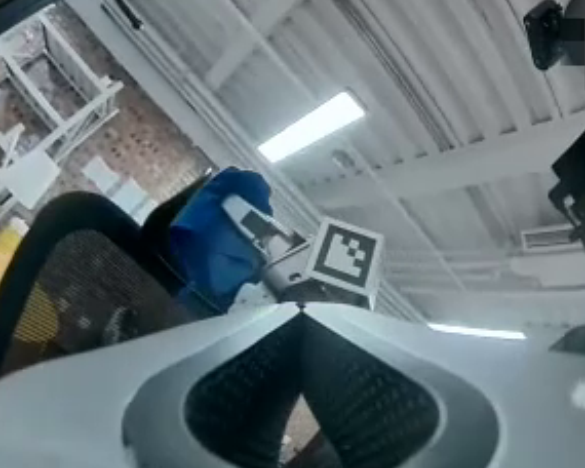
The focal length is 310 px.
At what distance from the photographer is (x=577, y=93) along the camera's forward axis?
131.0 cm

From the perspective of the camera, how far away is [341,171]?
2.97 meters

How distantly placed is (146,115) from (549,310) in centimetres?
466.4

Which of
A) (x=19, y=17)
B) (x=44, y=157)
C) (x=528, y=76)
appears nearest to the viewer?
(x=19, y=17)

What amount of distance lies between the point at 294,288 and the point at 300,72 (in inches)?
95.07

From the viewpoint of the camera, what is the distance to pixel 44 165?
2.911 ft

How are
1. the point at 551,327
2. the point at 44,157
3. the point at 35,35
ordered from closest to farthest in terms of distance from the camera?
the point at 44,157 < the point at 35,35 < the point at 551,327

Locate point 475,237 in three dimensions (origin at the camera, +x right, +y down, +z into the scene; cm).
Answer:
(173.8, 9.7, 278.1)

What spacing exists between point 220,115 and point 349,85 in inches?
50.88

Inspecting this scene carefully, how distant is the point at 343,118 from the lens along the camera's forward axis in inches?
67.50

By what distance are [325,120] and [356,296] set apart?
1698 mm

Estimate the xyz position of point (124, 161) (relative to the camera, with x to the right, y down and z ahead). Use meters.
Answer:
(-1.568, -0.611, 2.618)

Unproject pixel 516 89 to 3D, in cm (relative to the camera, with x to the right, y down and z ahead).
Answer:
(139.3, -80.9, 150.9)

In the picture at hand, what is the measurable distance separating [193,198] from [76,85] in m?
3.03

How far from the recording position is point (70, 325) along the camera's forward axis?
316mm

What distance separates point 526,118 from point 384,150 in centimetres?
118.9

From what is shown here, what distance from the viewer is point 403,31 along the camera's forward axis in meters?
1.60

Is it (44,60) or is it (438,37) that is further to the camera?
(44,60)

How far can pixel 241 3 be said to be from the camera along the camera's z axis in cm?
199.5

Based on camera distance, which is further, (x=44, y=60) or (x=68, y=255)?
(x=44, y=60)

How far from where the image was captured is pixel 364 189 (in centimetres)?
278.6

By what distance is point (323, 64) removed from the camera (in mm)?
2120
